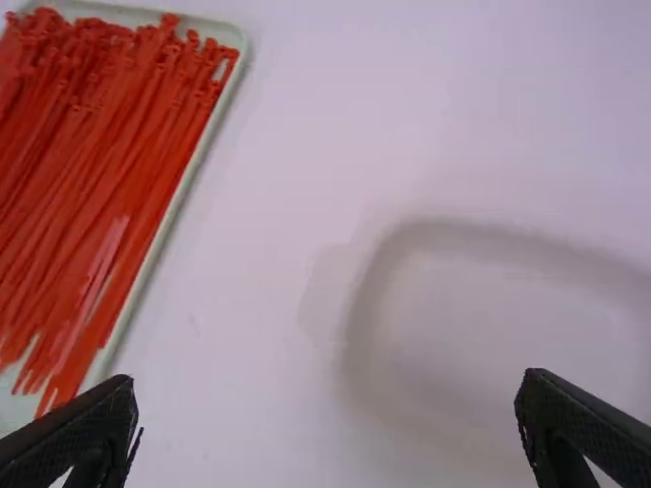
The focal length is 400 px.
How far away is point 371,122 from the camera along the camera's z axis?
12.24 inches

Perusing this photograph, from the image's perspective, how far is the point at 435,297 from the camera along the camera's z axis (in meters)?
0.262

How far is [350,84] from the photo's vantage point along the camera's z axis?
32.4cm

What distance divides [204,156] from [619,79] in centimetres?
32.0

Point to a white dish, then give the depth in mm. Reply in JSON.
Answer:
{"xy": [488, 325], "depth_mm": 252}

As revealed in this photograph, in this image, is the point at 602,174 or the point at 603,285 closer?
the point at 603,285

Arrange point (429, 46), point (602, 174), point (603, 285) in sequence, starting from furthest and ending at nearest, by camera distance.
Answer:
point (429, 46)
point (602, 174)
point (603, 285)

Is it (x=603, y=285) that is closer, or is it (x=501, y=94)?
(x=603, y=285)

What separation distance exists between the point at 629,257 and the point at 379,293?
16.0 centimetres

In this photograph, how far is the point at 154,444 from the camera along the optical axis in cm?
26.6

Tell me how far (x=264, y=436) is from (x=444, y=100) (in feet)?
0.901

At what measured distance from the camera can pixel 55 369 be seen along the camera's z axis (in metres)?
0.288

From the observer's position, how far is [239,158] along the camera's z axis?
32.0 cm

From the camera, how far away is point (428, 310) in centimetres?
26.0

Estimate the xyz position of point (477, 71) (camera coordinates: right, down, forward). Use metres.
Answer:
(0.118, -0.139, 0.310)

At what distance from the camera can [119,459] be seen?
8.7cm

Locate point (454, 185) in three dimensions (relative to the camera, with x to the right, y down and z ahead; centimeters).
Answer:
(9.1, -4.5, 28.5)

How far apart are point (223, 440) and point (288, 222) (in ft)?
0.510
